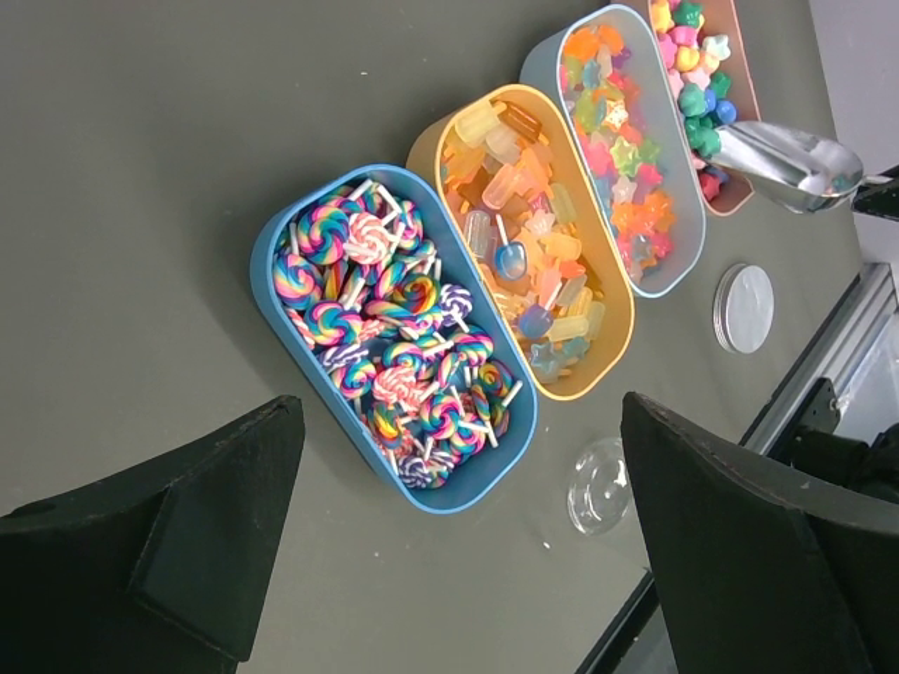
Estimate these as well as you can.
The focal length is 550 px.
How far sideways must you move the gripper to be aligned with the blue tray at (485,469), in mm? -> 15 mm to the right
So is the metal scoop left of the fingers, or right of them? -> right
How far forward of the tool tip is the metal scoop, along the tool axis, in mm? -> ~262 mm
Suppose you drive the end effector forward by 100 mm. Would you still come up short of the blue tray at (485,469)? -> nope
